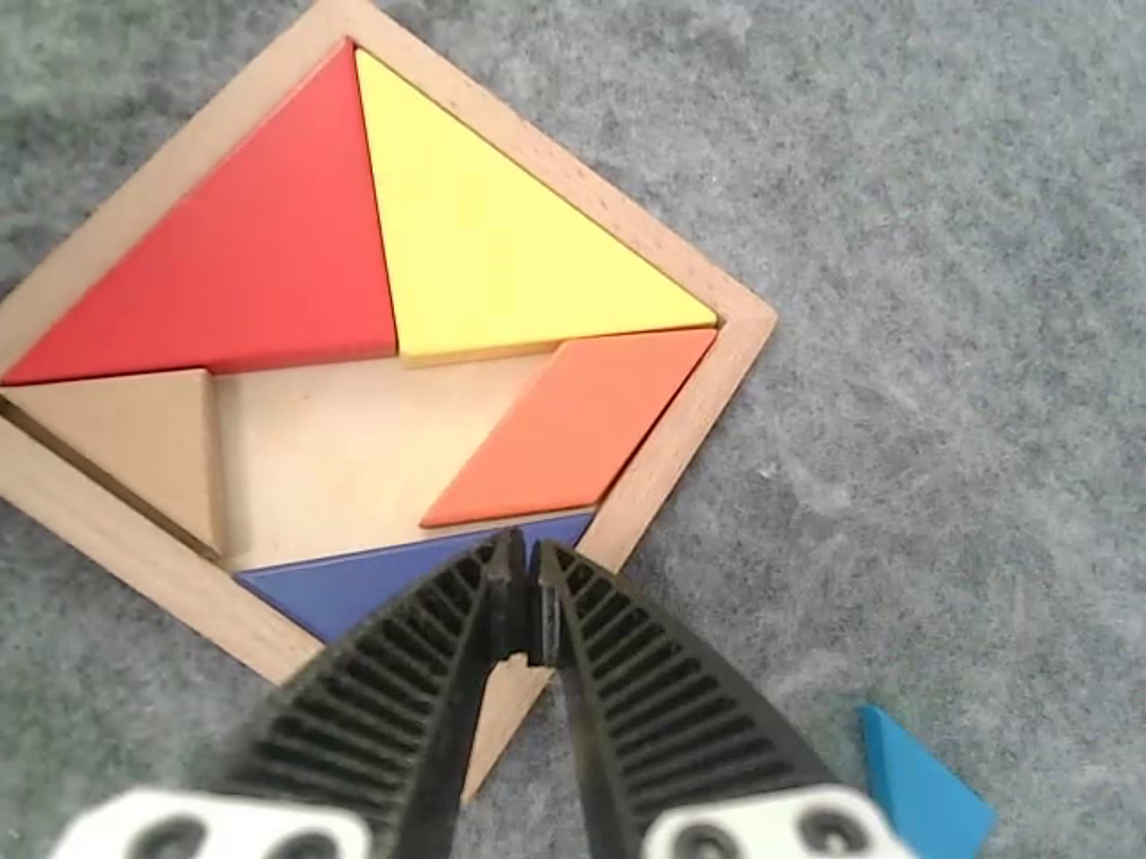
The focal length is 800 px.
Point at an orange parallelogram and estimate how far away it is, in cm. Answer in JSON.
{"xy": [564, 428], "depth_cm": 16.5}
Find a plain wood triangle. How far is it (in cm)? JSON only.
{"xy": [135, 439], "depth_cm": 14.6}
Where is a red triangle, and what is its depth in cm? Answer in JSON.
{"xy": [235, 251], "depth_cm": 15.7}
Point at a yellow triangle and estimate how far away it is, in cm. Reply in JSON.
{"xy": [486, 235], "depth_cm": 17.0}
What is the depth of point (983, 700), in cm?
18.5
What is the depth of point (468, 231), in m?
0.17
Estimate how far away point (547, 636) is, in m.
0.12
